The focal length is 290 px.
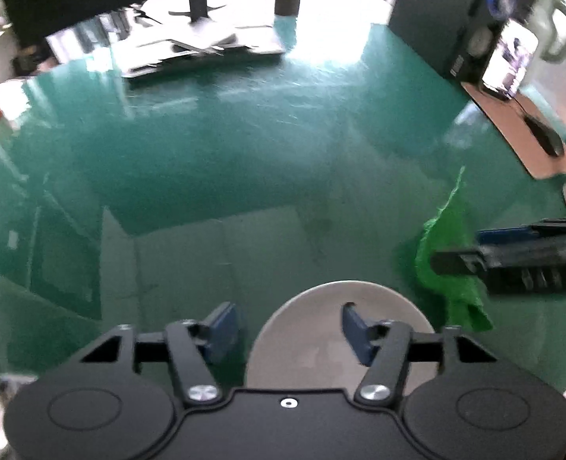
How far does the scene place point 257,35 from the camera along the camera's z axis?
1.214ft

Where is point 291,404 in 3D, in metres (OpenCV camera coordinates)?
(0.002, 0.038, 0.055)

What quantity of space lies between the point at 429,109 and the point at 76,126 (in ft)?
1.500

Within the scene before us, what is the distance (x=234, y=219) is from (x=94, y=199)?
0.141 meters

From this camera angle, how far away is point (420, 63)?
403 millimetres

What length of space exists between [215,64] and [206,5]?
13.4 cm

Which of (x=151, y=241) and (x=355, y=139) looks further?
(x=355, y=139)

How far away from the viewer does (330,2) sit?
0.554 metres

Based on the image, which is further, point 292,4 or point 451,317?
point 292,4

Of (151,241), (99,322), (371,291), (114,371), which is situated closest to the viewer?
(114,371)

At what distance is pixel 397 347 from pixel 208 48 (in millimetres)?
403

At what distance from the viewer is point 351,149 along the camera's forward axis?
11.05 inches

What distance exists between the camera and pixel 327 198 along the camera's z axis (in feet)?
0.820

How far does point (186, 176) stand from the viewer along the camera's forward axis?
0.251 m

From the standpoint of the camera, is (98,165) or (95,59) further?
(95,59)

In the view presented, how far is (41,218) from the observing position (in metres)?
0.221

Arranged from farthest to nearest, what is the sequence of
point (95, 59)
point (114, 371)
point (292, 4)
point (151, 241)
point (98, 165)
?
point (292, 4) → point (95, 59) → point (98, 165) → point (151, 241) → point (114, 371)

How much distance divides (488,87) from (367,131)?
0.300 metres

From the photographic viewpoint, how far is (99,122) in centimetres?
28.4

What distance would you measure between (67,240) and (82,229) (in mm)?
18

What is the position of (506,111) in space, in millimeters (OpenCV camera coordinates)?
(389, -212, 370)

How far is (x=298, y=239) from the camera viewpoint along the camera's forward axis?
0.751 feet

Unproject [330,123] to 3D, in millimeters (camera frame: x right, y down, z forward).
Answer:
(50, -114, 297)
